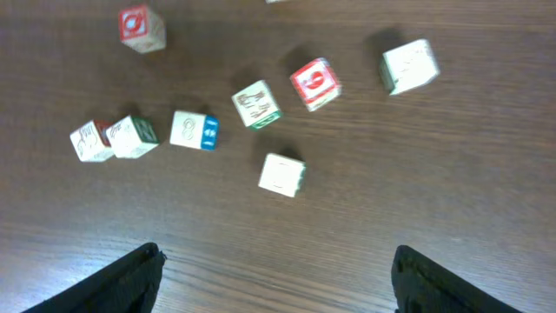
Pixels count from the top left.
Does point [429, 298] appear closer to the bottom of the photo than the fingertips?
Yep.
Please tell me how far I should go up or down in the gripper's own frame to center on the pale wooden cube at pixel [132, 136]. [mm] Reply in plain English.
The gripper's vertical error to the pale wooden cube at pixel [132, 136], expressed in its own frame, is 22 millimeters down.
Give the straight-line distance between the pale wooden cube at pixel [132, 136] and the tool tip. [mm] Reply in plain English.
The pale wooden cube at pixel [132, 136] lies roughly 224 millimeters from the fingertips.
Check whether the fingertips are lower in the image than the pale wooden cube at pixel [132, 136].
Yep.
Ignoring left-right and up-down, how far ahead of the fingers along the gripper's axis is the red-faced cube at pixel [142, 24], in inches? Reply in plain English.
Along the gripper's pointing direction, the red-faced cube at pixel [142, 24] lies ahead of the fingertips by 8.8 inches.
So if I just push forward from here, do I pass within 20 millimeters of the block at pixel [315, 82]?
nope
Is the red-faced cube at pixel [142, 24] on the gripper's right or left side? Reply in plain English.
In the photo, the red-faced cube at pixel [142, 24] is found to the left of the gripper.
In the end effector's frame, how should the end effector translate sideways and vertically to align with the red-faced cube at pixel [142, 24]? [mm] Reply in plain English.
The alignment correction needed for the red-faced cube at pixel [142, 24] in the end effector's frame is 129 millimeters left and 74 millimeters up.
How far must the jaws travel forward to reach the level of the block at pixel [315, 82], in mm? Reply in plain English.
The forward offset of the block at pixel [315, 82] from the gripper's fingertips along the gripper's axis is 165 millimeters.
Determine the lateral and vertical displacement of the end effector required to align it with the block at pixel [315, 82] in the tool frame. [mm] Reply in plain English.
Aligning the claw with the block at pixel [315, 82] in the gripper's frame takes 32 millimeters right and 30 millimeters up.
